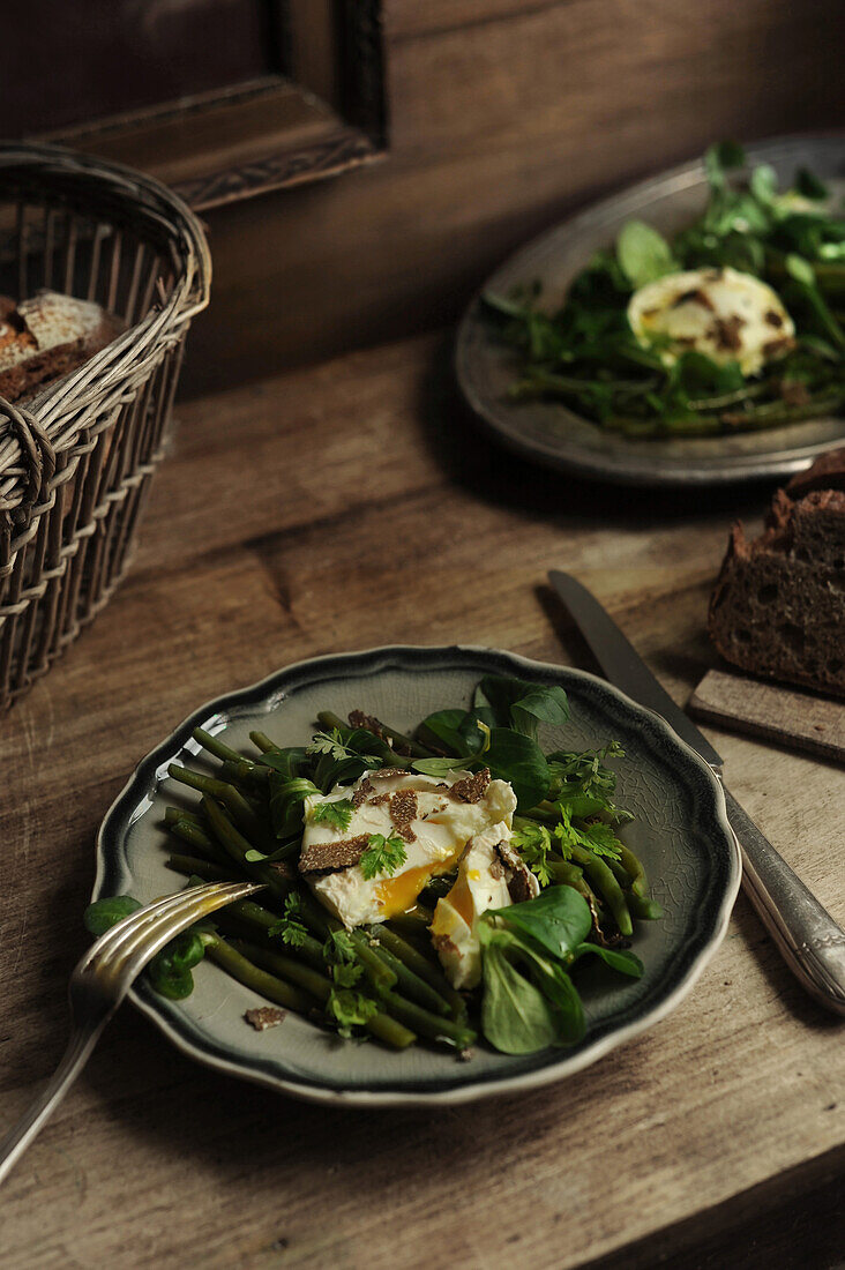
Prompt: How wide is the green bean at (323, 991) where the fingers would close on it?
Response: I'd estimate 0.8 cm.

Prompt: Find the depth of the poached egg at (404, 815).
Response: Estimated at 65.3 cm.

Prompt: Give me the longest visible dimension of the salad greens on plate at (401, 894).
Response: I'd say 19.6 cm.

Prompt: dist the salad greens on plate at (401, 894) to the poached egg at (404, 815)?
Response: About 2.9 cm, straight-line.

Prompt: Give me the depth of the salad greens on plate at (401, 894).
Response: I'd say 64.1 cm.

Prompt: Distance of the green bean at (323, 991) from the lens?
Response: It's about 62.0 cm away.

